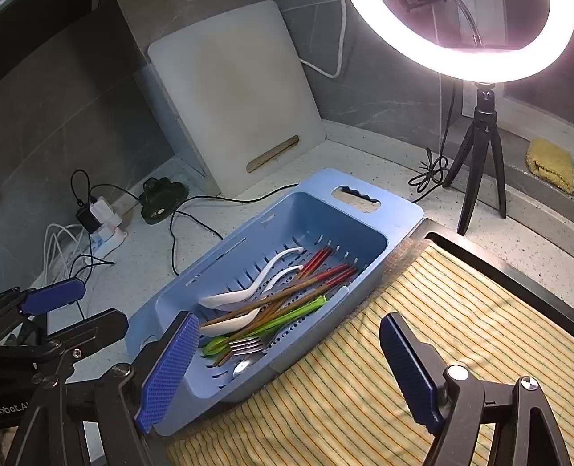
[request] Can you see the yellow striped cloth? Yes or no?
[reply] Yes.
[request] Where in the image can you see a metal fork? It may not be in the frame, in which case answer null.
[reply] (245,345)
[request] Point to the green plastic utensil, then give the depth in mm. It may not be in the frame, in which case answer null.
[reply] (287,315), 332mm
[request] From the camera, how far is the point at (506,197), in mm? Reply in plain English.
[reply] 333mm.
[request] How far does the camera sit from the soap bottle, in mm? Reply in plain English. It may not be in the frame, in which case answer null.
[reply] null
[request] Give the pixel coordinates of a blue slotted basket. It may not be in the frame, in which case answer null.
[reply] (398,210)
